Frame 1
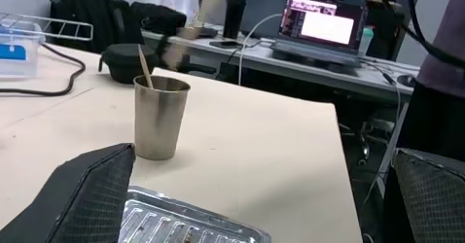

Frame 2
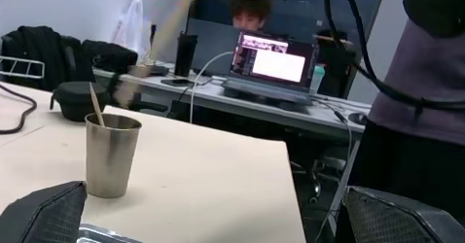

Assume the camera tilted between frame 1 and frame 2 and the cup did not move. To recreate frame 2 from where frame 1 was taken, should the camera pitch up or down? Up.
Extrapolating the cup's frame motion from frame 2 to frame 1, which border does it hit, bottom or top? Top.
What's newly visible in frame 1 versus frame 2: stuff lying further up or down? Down.
